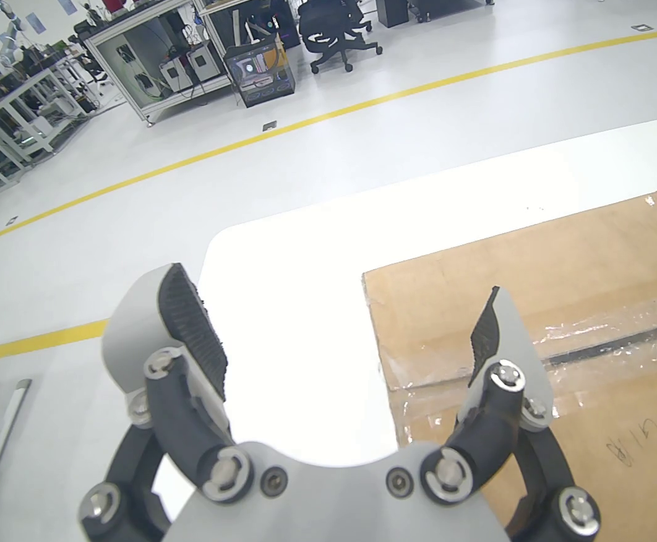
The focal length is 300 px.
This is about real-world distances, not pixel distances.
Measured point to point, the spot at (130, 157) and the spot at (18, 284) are 1.40 m apart.
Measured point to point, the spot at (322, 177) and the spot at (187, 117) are 2.05 m apart.
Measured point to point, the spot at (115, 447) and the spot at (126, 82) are 3.24 m apart.
